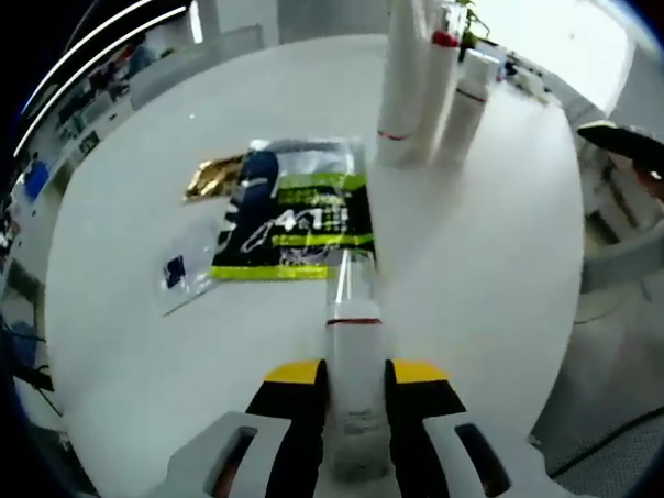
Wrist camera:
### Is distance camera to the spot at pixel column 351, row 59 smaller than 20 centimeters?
no

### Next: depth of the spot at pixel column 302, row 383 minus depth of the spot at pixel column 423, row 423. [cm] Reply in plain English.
By about 2.7 centimeters.

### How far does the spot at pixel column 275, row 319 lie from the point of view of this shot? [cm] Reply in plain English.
It's roughly 13.7 centimeters from the lens.

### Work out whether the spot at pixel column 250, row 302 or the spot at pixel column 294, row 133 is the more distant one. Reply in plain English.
The spot at pixel column 294, row 133 is deeper.

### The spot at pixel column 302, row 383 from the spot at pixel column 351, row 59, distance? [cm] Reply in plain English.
About 65.5 centimeters, straight-line.

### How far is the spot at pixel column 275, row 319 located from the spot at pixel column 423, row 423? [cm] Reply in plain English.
That's roughly 10.5 centimeters.

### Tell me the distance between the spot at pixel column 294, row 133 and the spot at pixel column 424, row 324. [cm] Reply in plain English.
It comes to 23.3 centimeters.

